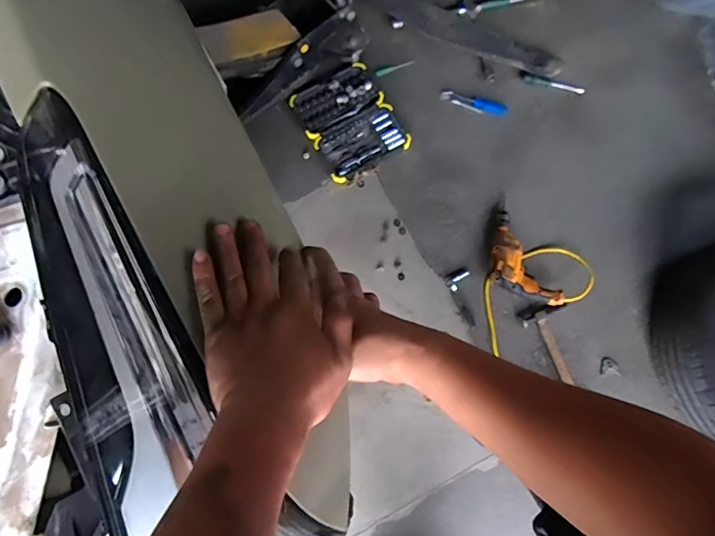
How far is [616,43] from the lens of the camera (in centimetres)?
145.7

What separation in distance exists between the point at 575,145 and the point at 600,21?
41.8cm

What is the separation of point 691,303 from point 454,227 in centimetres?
59.0

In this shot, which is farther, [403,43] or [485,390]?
[403,43]

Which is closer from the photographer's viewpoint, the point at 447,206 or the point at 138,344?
the point at 138,344

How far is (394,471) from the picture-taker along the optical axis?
1253 mm

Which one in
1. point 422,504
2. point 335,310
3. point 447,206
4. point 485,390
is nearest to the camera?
point 485,390

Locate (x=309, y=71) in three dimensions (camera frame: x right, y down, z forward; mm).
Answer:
(-144, -597, 1446)

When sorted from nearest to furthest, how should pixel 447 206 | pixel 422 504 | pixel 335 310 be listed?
pixel 335 310
pixel 422 504
pixel 447 206

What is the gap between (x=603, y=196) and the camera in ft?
4.731

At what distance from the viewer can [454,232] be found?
1354 mm

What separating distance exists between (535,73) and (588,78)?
0.549 ft

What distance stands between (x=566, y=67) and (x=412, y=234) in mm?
711

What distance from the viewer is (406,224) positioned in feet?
4.480

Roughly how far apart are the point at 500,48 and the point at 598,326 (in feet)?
2.892

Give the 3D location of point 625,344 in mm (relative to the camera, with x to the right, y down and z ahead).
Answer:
(712, 202, 1267)

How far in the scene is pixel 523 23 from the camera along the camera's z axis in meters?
1.510

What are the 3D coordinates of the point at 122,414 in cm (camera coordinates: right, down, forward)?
(-17.4, 10.9, 35.4)

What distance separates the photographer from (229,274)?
38.6cm

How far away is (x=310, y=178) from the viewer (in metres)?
1.416

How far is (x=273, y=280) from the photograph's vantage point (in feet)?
1.319

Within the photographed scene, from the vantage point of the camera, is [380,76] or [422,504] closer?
[422,504]

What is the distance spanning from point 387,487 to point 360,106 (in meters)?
1.080
